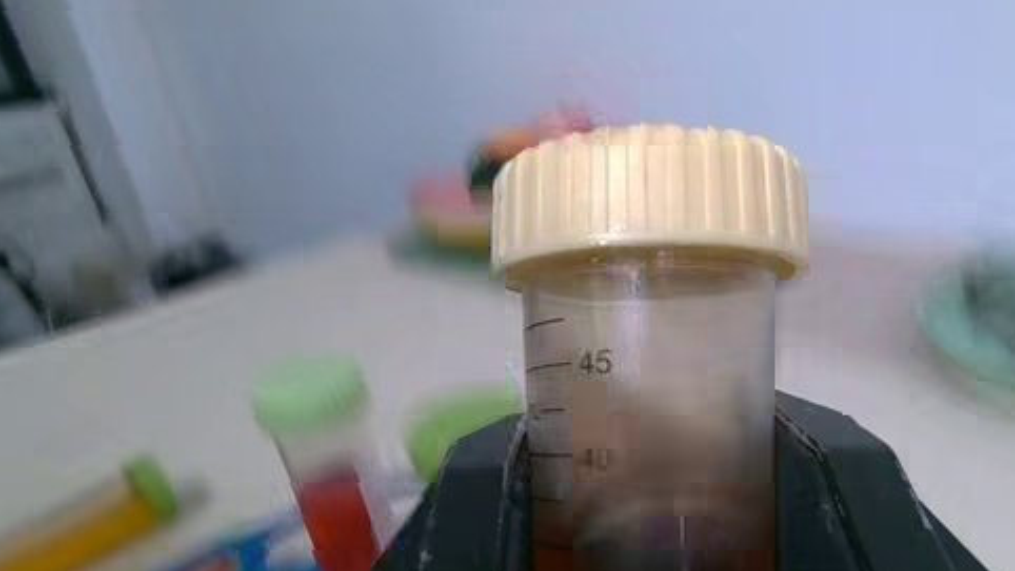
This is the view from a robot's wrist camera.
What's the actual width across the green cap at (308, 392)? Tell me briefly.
The estimated width of the green cap at (308, 392) is 3.3 centimeters.
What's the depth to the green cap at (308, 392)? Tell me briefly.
Seen from the camera, the green cap at (308, 392) lies at a depth of 25.1 centimeters.
